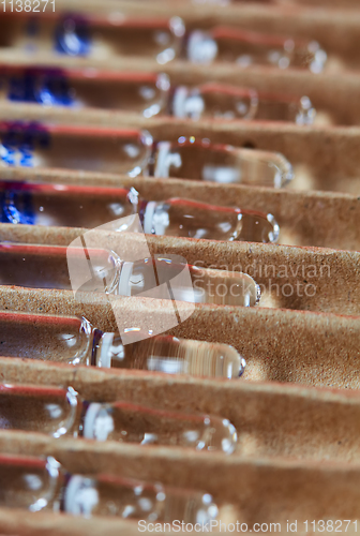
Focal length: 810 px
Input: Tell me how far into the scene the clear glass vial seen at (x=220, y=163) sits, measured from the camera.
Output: I'd estimate 15.3 cm.
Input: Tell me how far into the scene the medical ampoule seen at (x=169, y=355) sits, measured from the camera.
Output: I'd estimate 12.8 cm.
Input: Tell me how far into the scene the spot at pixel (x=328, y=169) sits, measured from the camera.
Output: I'd estimate 15.9 cm.
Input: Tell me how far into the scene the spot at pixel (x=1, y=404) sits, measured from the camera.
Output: I'd estimate 12.4 cm.
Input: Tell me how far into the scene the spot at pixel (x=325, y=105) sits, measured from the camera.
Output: I'd estimate 16.9 cm.
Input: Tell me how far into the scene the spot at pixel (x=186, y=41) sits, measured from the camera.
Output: I'd estimate 17.7 cm.
